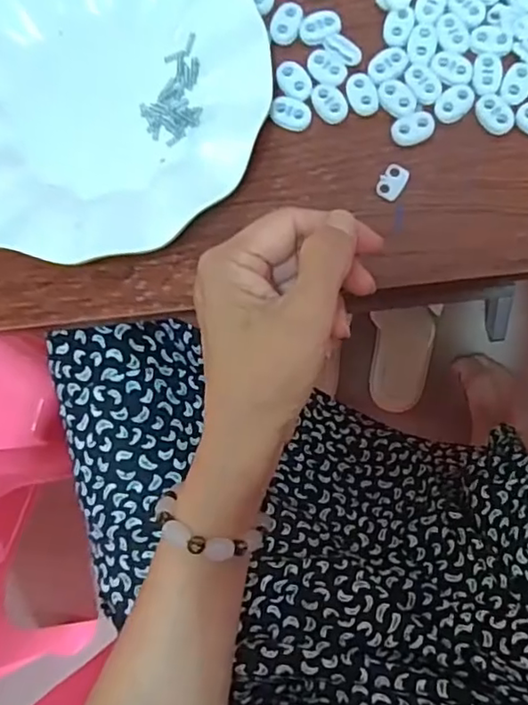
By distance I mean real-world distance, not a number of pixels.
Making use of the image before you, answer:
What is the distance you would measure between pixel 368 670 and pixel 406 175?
0.299m

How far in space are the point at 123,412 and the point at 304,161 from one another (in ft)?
0.716

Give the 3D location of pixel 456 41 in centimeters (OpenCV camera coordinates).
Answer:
(10.4, -16.5, 32.4)

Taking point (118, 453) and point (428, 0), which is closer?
point (428, 0)

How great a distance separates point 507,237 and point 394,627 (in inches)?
10.56

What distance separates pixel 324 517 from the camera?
0.496 m

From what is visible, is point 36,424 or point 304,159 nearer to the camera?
point 304,159

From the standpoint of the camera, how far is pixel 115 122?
0.354m

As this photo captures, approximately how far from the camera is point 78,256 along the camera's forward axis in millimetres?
322

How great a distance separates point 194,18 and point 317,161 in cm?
9.9

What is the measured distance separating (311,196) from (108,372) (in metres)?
0.203

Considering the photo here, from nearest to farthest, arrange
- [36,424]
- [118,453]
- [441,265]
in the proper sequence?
[441,265] → [118,453] → [36,424]

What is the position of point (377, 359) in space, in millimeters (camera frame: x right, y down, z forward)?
(157, 11, 809)

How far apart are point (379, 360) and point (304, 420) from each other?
0.280 m

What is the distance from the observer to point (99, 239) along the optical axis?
12.70 inches

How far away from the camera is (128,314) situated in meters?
0.334

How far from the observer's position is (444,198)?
31.7 cm

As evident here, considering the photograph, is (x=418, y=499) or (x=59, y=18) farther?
(x=418, y=499)

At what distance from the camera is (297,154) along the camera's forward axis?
0.337 meters

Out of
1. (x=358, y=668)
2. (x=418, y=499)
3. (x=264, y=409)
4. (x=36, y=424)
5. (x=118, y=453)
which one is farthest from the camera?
(x=36, y=424)

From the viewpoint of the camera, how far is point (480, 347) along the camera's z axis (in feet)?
2.664

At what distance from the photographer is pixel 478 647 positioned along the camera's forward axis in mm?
374

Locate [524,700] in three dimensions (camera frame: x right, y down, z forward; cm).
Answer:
(15.8, 21.1, 33.0)
